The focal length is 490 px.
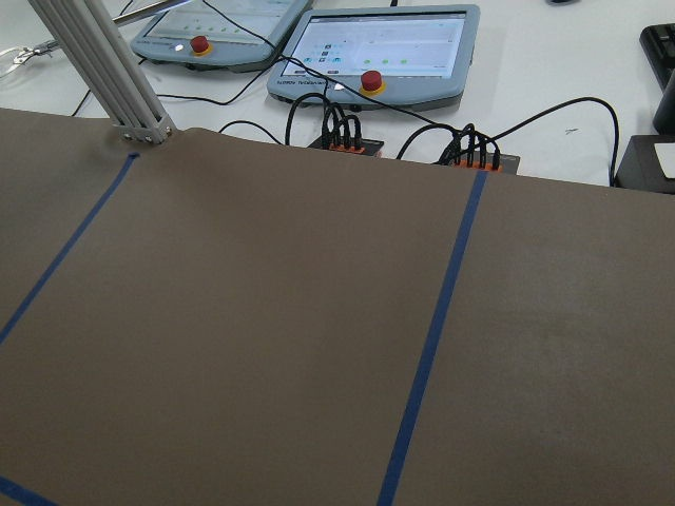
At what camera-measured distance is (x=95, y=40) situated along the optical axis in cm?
48.2

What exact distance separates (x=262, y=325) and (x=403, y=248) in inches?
5.71

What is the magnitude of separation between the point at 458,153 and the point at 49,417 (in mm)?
487

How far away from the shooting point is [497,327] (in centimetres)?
38.9

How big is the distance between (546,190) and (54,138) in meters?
0.609

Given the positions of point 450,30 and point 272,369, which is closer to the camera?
point 272,369

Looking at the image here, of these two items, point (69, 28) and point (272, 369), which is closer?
point (272, 369)

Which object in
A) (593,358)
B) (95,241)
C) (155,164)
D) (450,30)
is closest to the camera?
(593,358)

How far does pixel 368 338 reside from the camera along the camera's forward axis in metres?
0.404

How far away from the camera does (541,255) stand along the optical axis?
41.7 centimetres

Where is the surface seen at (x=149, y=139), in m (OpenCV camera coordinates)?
(-0.228, -0.134, 0.585)

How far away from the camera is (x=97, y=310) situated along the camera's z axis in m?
0.472

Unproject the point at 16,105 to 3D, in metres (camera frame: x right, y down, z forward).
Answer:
(-0.600, -0.271, 0.903)

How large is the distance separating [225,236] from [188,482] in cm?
22.9

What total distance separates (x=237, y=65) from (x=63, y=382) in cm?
56.7

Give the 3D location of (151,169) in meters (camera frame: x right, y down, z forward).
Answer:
(-0.220, -0.097, 0.573)

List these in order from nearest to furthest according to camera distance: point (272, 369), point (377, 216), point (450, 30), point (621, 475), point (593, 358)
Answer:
point (621, 475) → point (593, 358) → point (272, 369) → point (377, 216) → point (450, 30)

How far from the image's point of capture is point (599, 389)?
0.349 metres

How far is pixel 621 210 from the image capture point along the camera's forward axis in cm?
42.8

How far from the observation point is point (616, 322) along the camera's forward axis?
1.227 feet

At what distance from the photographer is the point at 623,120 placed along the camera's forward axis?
2.024 ft

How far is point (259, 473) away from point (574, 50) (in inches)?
27.51
